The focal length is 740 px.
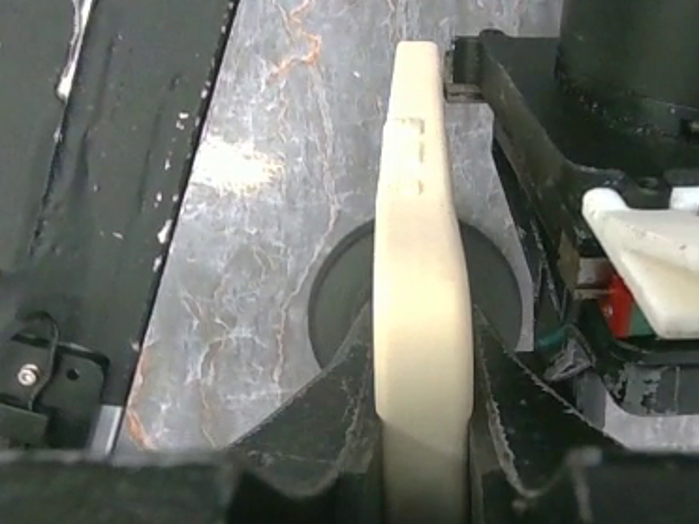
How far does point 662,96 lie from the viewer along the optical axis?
10.6 cm

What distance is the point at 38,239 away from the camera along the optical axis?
0.380 meters

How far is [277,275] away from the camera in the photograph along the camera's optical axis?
15.37 inches

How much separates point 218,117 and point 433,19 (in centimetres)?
11.6

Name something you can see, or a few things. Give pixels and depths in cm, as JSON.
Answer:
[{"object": "phone", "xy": [421, 262], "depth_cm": 10.1}]

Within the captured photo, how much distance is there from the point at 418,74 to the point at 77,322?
27.9 centimetres

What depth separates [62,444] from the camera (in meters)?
0.405

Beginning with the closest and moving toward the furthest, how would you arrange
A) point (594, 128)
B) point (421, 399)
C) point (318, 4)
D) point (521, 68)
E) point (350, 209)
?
point (421, 399)
point (594, 128)
point (521, 68)
point (318, 4)
point (350, 209)

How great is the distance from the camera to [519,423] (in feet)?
0.290

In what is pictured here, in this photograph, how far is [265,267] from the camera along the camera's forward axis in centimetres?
38.9

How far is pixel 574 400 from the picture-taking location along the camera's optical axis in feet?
0.685

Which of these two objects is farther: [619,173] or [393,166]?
[393,166]

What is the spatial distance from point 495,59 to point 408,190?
4.0 cm

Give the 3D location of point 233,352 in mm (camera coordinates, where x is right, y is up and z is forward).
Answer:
(-60, -47, 401)

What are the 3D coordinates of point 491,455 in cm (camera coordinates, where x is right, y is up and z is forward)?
(1.6, -2.1, 8.0)

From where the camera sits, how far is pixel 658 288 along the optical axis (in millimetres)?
77

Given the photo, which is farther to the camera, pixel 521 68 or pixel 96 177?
pixel 96 177
